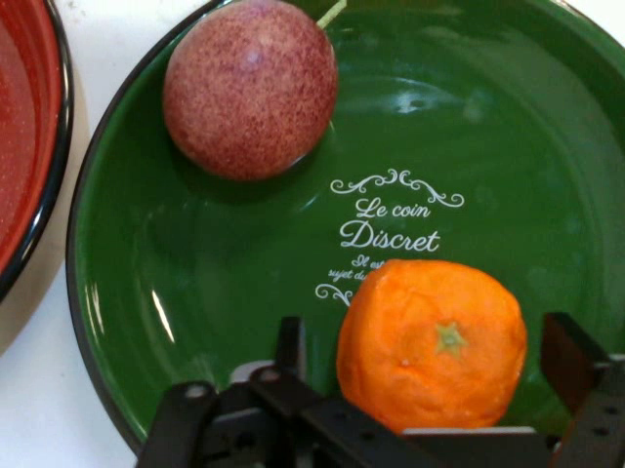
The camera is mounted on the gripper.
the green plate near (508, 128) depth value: 10 inches.
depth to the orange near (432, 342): 7 inches.
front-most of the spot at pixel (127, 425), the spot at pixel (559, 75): The spot at pixel (127, 425).
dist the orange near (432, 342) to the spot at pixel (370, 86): 5 inches.
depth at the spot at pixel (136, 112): 9 inches.
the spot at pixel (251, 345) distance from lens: 9 inches.
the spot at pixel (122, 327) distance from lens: 8 inches.
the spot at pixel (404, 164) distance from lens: 10 inches.
